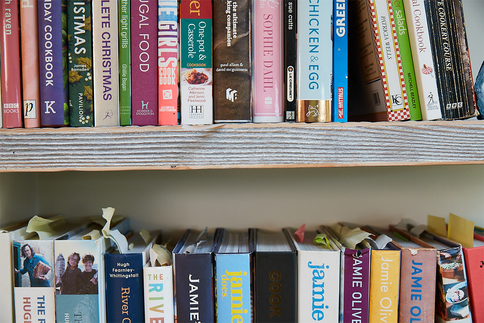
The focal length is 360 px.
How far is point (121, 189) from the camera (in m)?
0.541
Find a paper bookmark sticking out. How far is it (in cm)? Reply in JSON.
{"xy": [113, 233], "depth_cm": 42.4}
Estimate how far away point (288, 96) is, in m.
0.388
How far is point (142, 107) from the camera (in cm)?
38.4
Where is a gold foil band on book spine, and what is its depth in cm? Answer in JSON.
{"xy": [313, 111], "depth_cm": 38.7}
